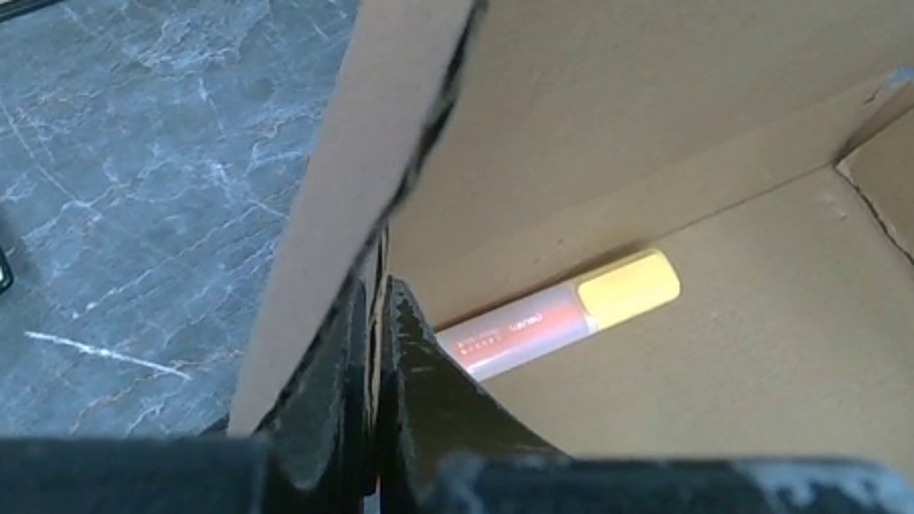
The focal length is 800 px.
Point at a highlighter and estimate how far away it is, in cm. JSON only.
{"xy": [526, 328], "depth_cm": 31.0}
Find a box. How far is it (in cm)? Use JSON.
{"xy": [635, 33], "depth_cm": 16.9}
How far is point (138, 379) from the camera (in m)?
0.307
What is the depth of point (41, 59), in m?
0.361
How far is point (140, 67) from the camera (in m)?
0.363
